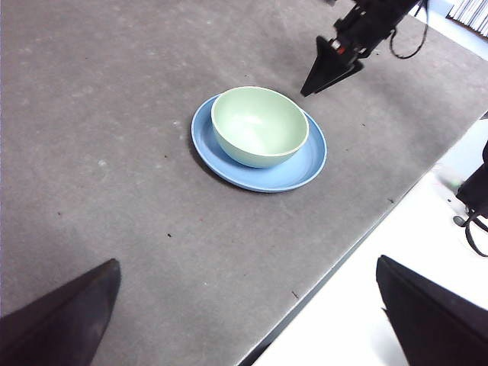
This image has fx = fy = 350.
how far is the plate located at <301, 163> in front of gripper along the direction its pointing
Use m.
The plate located at <301, 163>: 0.379 m.
Does the direction the gripper faces take it within 0.02 m of the bowl located at <255, 126>? Write 1 for yes and 0 for no.
0
Quick one: lateral offset from the jaws to the plate located at <301, 163> (m)?
0.075 m to the right to line up with the plate located at <301, 163>.
What is the depth gap between the gripper fingertips and the bowl located at <255, 126>, along the approach direction only (m)?
0.433 m forward.
